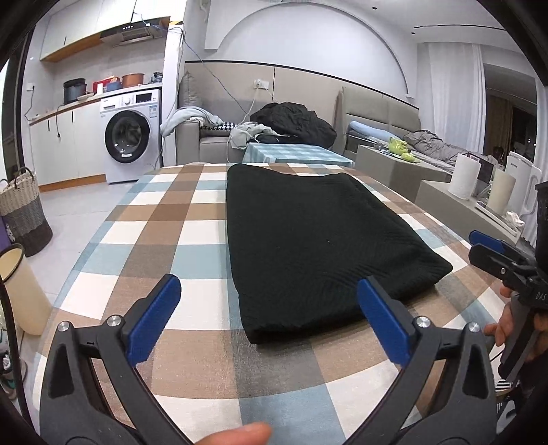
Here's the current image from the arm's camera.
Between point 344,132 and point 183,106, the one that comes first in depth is point 183,106.
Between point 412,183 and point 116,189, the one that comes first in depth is point 412,183.
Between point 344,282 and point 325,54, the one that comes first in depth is point 344,282.
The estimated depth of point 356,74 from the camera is 2.67 meters.
